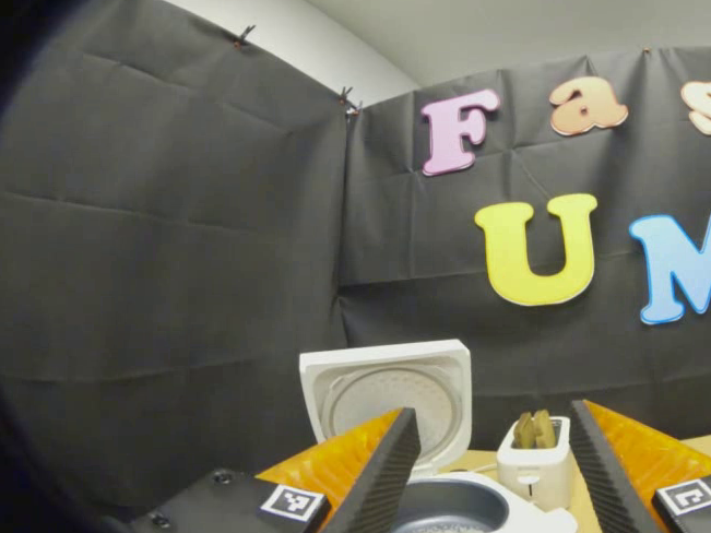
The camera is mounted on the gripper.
- Estimate the distance from the camera to the surface at x=636, y=233.
[A] 12.2 inches
[B] 25.6 inches
- [B]
- farther from camera: the surface at x=543, y=80 or the surface at x=400, y=382?
[A] the surface at x=400, y=382
[B] the surface at x=543, y=80
- [B]
- How far does the surface at x=386, y=317 lie from the point of view of this shot?
[A] 11.4 inches
[B] 44.7 inches
[C] 17.9 inches
[D] 28.3 inches
- [B]
- Tell me how far into the scene the surface at x=202, y=184 sits, measured from the camera.
[A] 35.7 inches
[B] 57.3 inches
[C] 22.3 inches
[D] 13.9 inches
- [A]
- Looking at this photo, what's the depth of the surface at x=318, y=191?
[A] 205.9 inches
[B] 129.1 inches
[C] 80.9 inches
[D] 50.7 inches
- [D]
